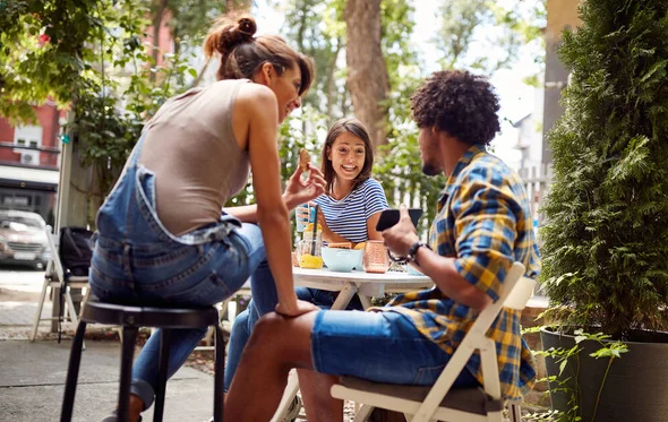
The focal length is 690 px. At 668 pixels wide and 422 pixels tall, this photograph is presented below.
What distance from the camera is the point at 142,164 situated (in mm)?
1941

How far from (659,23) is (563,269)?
1312 mm

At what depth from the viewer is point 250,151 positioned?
1994 millimetres

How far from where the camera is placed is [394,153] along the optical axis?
7.99 metres

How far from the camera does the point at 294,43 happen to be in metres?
24.9

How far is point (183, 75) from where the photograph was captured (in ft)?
22.8

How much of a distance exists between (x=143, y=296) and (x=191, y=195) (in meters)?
0.31

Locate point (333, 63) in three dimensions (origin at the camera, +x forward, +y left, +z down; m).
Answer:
(22.50, 0.02, -4.81)

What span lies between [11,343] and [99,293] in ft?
14.6

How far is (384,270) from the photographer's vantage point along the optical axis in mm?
3106

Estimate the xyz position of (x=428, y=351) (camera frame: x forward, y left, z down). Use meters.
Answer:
(1.92, -0.26, 0.39)

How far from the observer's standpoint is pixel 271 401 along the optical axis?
2.04 meters

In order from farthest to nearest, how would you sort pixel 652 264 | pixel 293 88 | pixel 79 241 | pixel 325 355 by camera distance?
pixel 79 241 > pixel 652 264 > pixel 293 88 > pixel 325 355

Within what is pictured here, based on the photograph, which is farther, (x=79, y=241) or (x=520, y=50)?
(x=520, y=50)

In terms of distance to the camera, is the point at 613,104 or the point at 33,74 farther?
the point at 33,74

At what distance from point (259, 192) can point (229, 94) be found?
12.0 inches

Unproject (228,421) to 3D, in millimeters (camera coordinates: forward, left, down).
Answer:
(2052, 315, 627)

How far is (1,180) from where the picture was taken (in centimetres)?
2424

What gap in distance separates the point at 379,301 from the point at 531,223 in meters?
3.12

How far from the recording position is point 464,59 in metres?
25.5

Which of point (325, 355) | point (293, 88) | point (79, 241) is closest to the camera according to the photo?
point (325, 355)

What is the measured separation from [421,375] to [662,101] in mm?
2238

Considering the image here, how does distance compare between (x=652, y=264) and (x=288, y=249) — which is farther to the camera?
(x=652, y=264)
